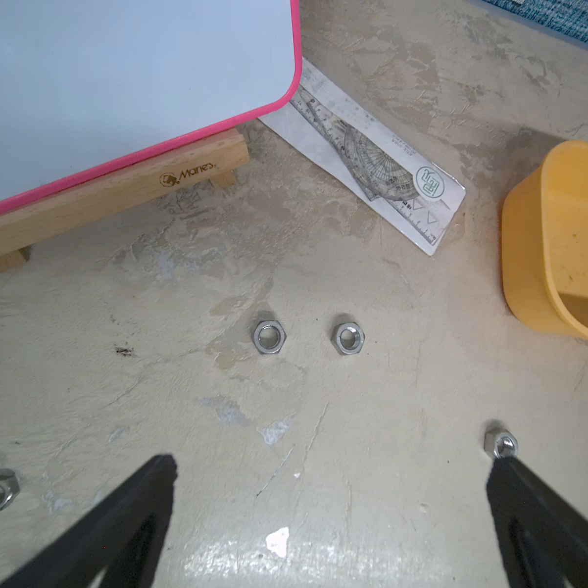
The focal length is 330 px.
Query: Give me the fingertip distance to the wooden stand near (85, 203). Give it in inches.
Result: The gap is 7.9 in.
